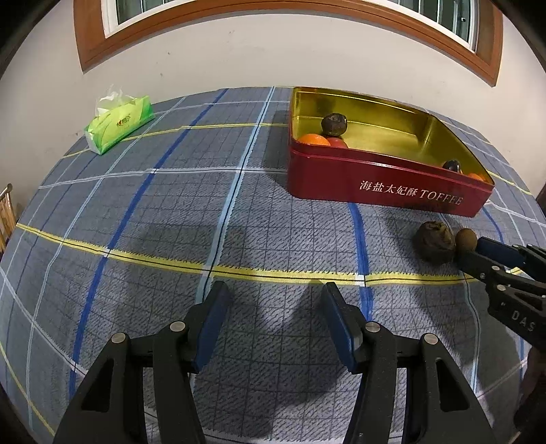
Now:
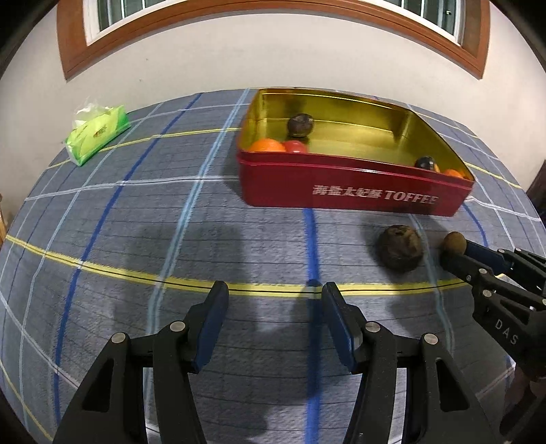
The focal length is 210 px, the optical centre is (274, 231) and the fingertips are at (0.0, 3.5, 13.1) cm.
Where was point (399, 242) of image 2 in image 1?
[435, 236]
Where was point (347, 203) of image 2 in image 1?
[386, 200]
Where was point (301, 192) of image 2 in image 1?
[347, 186]
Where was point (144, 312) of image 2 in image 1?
[189, 303]
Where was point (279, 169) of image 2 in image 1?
[331, 163]
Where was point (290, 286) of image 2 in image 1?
[343, 274]
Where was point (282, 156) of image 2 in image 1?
[331, 151]
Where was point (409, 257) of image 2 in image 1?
[445, 250]
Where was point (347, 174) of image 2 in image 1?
[389, 171]
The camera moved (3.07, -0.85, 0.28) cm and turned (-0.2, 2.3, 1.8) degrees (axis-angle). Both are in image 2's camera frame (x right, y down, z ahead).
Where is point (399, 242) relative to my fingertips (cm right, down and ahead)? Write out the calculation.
In image 1: (435, 236)
Lens distortion: too large to triangulate
Depth ~ 12.4 cm
Right of the camera ~ 8.5 cm
Down from the camera ~ 0.8 cm
Offset = (right, down, depth) - fingertips = (8.5, 0.8, 12.4) - (0.0, 3.5, 13.1) = (8.5, -2.7, -0.7) cm
If I closed now, would that point be between the fingertips? no
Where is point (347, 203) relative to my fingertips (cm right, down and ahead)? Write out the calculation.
In image 1: (386, 200)
Lens distortion: too large to triangulate
Depth ~ 16.4 cm
Right of the camera ~ 6.0 cm
Down from the camera ~ -2.2 cm
Offset = (right, down, depth) - fingertips = (6.0, -2.2, 16.4) - (0.0, 3.5, 13.1) = (6.0, -5.7, 3.3) cm
If I closed now, would that point be between the fingertips? no
